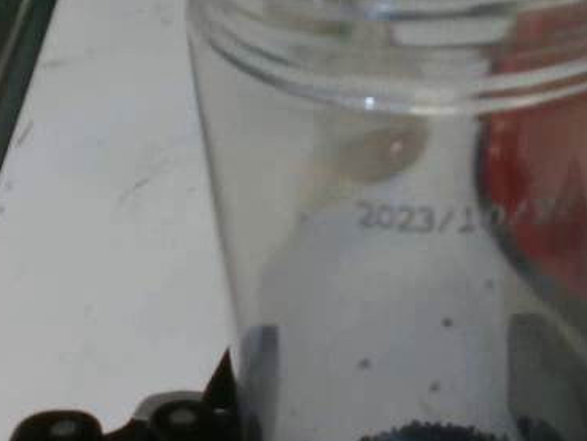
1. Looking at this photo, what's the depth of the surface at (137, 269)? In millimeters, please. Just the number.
394
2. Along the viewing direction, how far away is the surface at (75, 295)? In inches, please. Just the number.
16.0
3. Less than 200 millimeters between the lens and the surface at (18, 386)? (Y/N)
N
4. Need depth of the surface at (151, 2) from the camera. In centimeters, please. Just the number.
53.9
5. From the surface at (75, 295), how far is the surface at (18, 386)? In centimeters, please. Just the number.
4.4
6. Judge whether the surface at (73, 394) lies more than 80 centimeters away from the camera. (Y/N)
N
